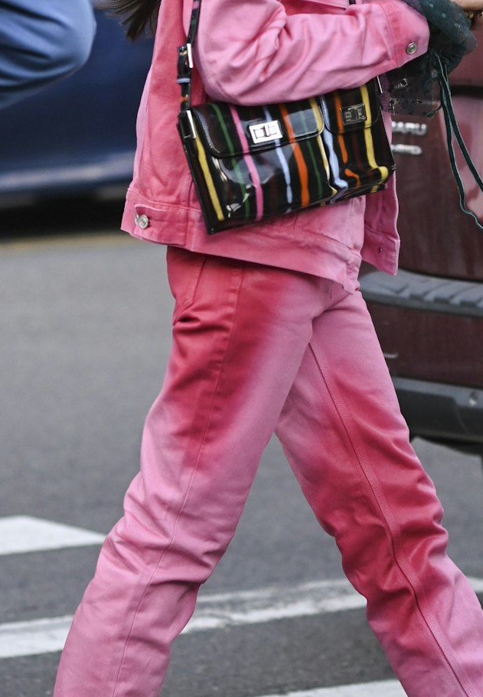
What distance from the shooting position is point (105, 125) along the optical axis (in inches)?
875

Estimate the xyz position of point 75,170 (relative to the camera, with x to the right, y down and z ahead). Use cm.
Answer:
(-78, -84, 2225)

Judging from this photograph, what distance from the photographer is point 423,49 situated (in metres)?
6.86

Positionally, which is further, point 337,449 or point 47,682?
point 47,682

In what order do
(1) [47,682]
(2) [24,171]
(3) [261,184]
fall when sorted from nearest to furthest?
(3) [261,184] → (1) [47,682] → (2) [24,171]

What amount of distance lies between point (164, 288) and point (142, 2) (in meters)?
12.6

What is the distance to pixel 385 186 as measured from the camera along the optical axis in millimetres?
7149

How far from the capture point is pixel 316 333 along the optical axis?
713cm

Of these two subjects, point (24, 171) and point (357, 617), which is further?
point (24, 171)

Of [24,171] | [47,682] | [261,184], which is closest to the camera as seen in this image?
[261,184]

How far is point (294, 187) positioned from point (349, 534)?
2.22 feet

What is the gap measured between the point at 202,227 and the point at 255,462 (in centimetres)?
44

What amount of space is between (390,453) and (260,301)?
16.9 inches

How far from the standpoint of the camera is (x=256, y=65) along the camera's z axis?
658 centimetres

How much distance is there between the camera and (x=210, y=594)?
11343mm

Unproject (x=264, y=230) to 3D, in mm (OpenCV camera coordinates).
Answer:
(33, -170, 6810)

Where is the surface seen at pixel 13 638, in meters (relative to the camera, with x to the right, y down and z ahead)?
(-0.51, 0.65, 10.53)

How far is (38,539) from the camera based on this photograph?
12264 millimetres

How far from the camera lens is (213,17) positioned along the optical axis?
6.59 m

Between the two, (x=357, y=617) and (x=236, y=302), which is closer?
(x=236, y=302)

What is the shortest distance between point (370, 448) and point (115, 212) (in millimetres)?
17705

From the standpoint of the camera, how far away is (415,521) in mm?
7169

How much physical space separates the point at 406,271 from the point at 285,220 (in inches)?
113
